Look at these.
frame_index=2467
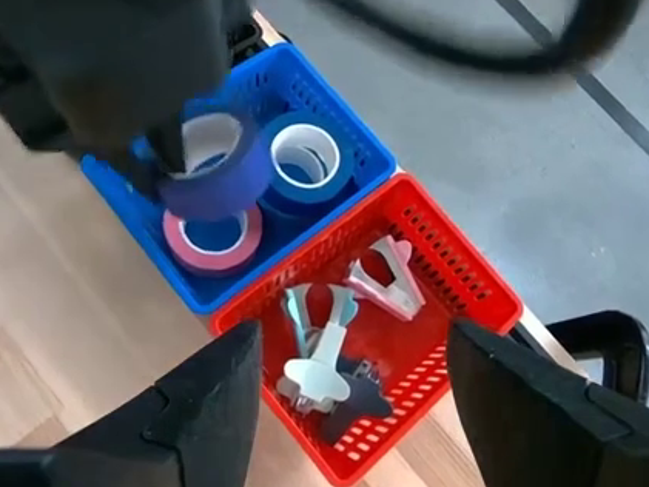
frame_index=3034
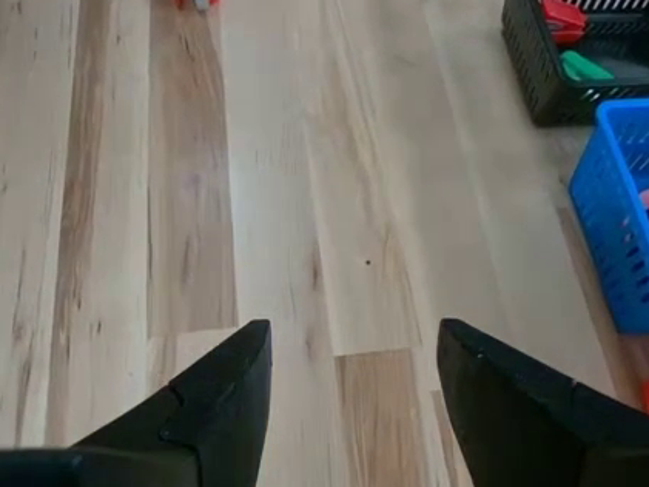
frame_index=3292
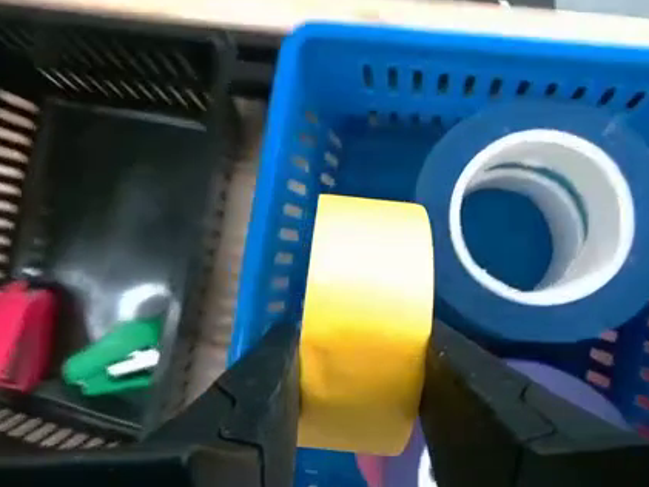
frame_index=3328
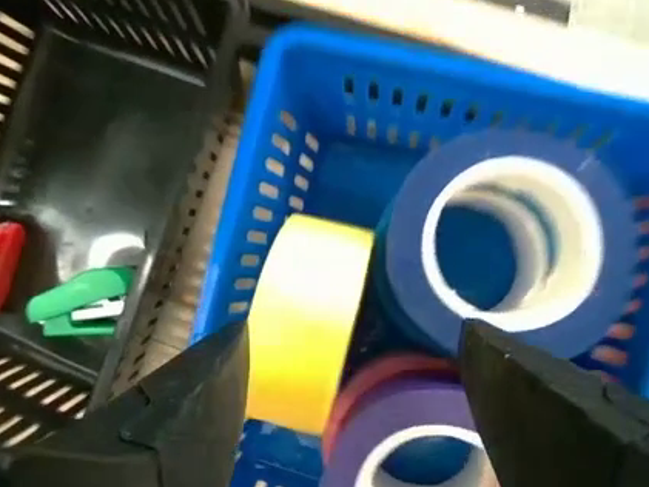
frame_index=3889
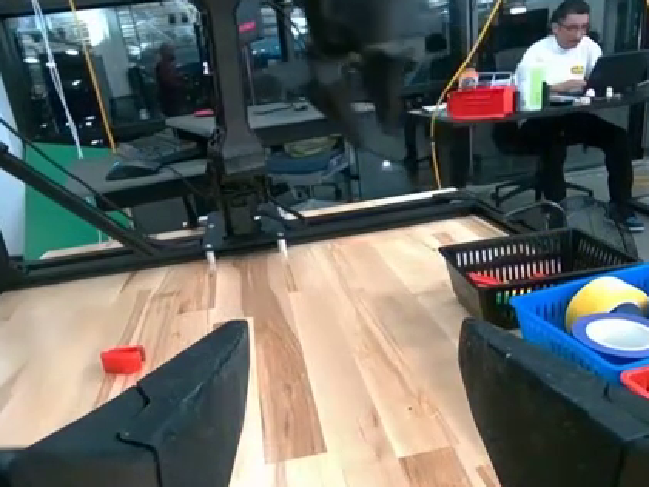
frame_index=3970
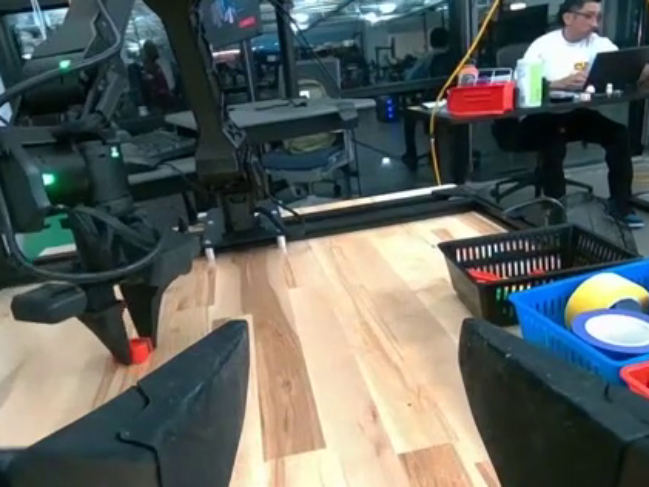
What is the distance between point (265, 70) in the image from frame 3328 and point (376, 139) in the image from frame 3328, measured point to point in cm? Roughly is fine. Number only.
5

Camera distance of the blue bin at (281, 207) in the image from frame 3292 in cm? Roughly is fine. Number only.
14

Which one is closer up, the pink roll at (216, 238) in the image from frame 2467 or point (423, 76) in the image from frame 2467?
pink roll at (216, 238) in the image from frame 2467

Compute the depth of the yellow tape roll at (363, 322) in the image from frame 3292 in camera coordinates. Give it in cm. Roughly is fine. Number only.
9

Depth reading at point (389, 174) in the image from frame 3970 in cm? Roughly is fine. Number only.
355

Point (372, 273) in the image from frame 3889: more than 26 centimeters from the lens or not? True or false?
true

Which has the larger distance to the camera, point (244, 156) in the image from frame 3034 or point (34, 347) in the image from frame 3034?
point (244, 156) in the image from frame 3034

